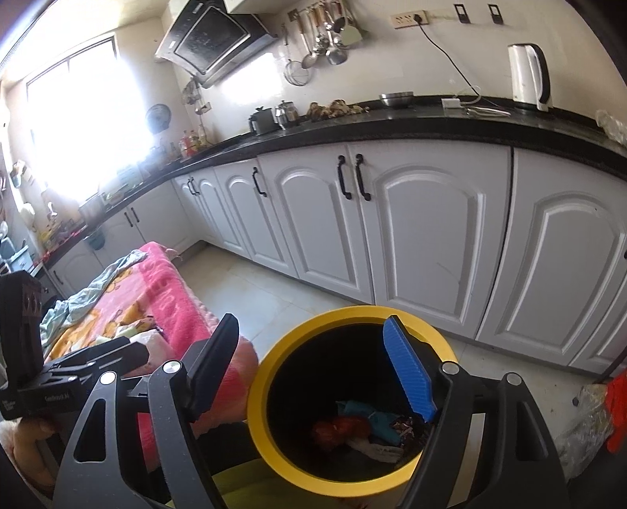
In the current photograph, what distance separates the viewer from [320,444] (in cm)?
33.8

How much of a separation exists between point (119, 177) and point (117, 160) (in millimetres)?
173

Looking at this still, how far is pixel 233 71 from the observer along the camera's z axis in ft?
4.24

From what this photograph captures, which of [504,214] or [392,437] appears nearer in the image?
[392,437]

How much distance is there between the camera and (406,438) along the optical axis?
322 mm

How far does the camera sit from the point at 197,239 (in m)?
1.89

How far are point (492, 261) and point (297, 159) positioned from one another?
2.015ft

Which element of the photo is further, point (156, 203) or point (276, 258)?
point (156, 203)

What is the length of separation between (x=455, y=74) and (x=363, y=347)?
1.00m

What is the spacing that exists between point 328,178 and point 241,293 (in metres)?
0.91

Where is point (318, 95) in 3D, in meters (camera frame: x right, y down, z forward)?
(0.026, -0.844, 1.081)

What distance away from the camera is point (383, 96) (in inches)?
29.85

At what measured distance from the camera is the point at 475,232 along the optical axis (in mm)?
462

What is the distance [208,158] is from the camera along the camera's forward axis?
101.5 centimetres

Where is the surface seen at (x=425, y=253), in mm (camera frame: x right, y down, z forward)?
(299, -3, 595)

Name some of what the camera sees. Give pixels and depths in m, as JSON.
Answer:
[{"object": "white cabinets", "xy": [431, 243], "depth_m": 0.564}, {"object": "yellow-rimmed bin", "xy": [273, 392], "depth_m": 0.300}]

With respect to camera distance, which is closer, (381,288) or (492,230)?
(492,230)

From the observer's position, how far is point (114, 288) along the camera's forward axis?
0.55 m
